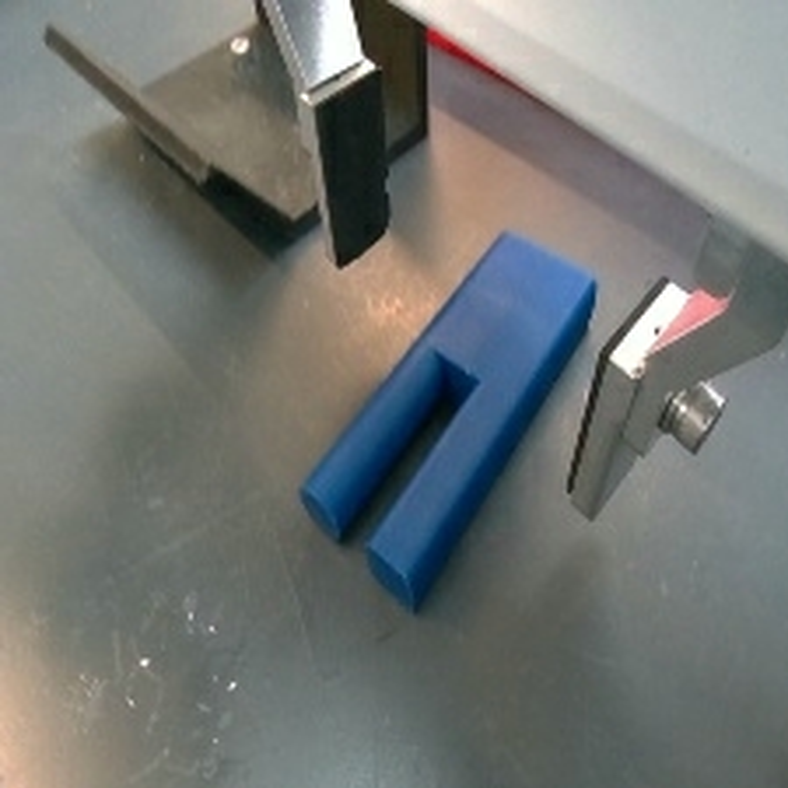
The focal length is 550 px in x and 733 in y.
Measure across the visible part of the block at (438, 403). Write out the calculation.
Real span ≈ 3.9 cm
Opposite edges: (390, 375), (513, 449)
Span in pixels = sqrt((513 - 390)^2 + (449 - 375)^2) = 144 px
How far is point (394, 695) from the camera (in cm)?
13.3
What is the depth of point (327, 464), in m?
0.147
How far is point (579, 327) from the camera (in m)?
0.177
